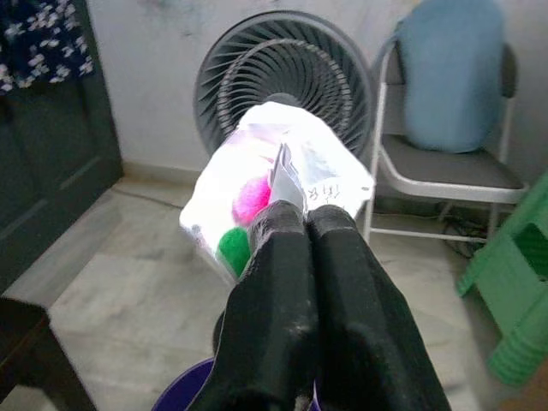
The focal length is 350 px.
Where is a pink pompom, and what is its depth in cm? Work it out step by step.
Pixel: (253, 196)
Edge pixels: (234, 217), (267, 183)
Apparent span = sqrt((267 - 234)^2 + (217 - 183)^2) = 47 px
Physical span ≈ 1.8 cm
Depth = focal length * physical span / apparent span = 350 * 1.8 / 47 = 13.4 cm
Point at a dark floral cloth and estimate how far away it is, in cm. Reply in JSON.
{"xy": [43, 43], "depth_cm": 92.3}
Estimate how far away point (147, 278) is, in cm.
105.9
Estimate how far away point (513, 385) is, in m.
0.847
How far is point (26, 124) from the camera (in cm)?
99.0
